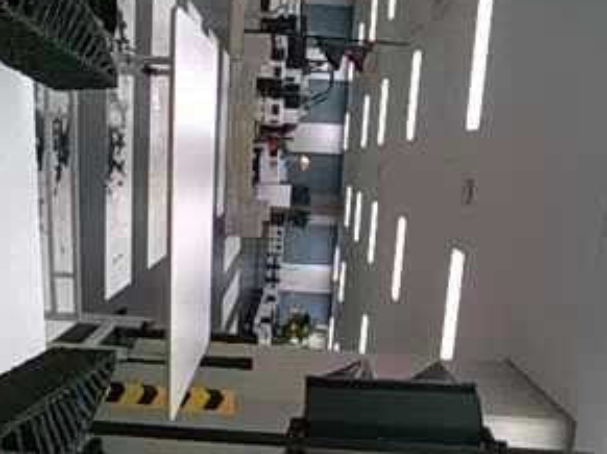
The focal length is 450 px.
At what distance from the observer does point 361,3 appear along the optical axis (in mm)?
10845

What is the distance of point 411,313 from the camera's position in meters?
5.997

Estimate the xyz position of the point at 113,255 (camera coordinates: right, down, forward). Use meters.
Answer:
(-1.145, 0.170, 2.684)

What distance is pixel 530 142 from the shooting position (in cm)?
321.3

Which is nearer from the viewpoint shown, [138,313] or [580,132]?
[580,132]

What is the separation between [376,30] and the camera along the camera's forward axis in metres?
9.673

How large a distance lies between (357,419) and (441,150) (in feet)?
13.248

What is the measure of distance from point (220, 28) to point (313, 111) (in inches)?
258.96

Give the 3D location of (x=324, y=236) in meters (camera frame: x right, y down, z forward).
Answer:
(0.545, 0.248, 12.177)

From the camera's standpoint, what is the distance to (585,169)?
2603 millimetres

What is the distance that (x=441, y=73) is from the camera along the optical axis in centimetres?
537.7

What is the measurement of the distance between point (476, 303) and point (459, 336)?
501 millimetres

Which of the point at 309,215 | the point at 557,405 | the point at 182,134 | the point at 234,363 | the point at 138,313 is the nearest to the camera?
the point at 182,134

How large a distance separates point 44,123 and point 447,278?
402.1 cm

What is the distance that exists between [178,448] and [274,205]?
335.30 inches

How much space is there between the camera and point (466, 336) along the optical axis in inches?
163.64

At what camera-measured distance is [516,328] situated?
10.730 ft

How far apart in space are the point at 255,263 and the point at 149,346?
9.223m

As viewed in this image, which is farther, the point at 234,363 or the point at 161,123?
the point at 161,123

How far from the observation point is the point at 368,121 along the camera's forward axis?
34.074 ft

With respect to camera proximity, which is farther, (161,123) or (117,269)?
(161,123)

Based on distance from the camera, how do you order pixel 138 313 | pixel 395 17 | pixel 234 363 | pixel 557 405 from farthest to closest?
pixel 395 17
pixel 138 313
pixel 557 405
pixel 234 363

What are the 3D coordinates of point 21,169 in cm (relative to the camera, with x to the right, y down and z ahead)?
(-34.2, -7.0, 53.1)
